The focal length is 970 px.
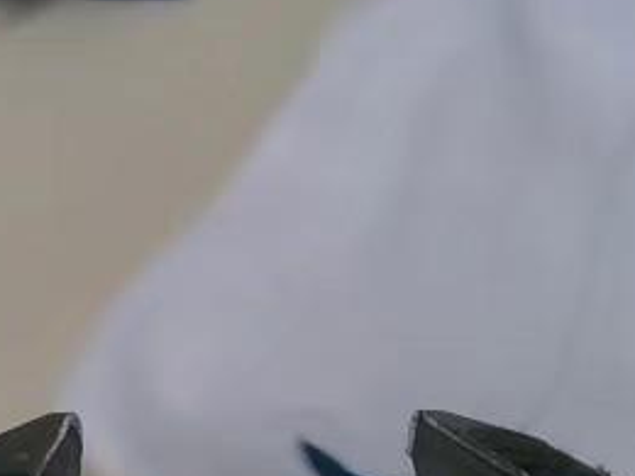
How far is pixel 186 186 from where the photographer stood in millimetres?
215

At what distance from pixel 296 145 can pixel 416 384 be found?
0.07m

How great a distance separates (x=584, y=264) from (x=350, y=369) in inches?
2.00

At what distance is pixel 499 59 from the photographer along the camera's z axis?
24.3 centimetres

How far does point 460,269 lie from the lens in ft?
0.64

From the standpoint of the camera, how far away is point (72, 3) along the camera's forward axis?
0.894 ft

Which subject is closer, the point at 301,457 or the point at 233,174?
the point at 301,457

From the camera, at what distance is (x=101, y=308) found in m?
0.19

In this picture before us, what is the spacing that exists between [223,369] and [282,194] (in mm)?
49

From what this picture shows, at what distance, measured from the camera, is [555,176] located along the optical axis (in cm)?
21.2

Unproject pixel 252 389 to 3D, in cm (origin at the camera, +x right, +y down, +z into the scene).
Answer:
(-1.2, 2.7, 17.3)

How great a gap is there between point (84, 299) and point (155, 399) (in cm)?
3.2

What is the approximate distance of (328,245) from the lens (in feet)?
0.66

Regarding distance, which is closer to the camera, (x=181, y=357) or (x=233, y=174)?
(x=181, y=357)

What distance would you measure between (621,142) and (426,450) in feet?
0.44

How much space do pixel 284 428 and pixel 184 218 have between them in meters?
0.06

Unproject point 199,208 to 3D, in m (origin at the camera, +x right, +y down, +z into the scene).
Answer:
(-0.026, -0.006, 0.210)

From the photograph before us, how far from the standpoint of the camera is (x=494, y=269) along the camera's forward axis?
0.634ft

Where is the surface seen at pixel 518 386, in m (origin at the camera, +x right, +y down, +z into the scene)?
(0.034, 0.026, 0.172)

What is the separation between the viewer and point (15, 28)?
10.42 inches
